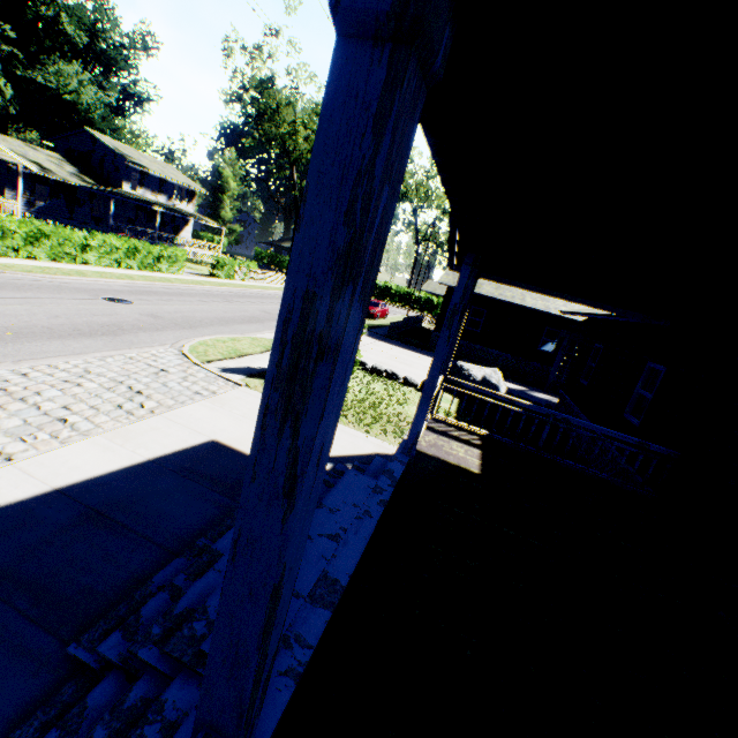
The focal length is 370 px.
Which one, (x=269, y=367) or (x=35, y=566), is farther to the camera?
(x=35, y=566)

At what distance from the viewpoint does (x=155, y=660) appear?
9.10ft

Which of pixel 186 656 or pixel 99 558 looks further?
pixel 99 558

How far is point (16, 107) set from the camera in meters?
41.2

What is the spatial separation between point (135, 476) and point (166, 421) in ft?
6.30

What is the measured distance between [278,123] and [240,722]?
4653 centimetres

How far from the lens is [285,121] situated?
3653 centimetres

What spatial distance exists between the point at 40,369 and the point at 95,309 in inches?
253

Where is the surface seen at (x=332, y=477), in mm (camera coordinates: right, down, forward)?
(-531, 1592, 5391)

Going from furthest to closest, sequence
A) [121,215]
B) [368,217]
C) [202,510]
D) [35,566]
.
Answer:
[121,215] > [202,510] > [35,566] > [368,217]

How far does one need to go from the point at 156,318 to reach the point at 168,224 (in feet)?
126

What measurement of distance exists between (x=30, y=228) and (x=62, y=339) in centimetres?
1303

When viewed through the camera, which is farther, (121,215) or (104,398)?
(121,215)

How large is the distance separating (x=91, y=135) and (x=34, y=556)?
50.7m

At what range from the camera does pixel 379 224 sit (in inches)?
38.4

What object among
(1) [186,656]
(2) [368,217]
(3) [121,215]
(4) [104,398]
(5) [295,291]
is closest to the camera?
(2) [368,217]

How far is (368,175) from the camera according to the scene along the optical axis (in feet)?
2.89

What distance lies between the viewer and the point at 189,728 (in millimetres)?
2219

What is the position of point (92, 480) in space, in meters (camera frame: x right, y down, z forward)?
(-3.99, 1.61, 5.33)

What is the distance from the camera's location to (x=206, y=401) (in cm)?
870

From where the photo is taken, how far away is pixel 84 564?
409 centimetres

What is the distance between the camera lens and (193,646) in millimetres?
2746

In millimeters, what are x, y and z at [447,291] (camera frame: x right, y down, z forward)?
(5582, -5501, 26078)
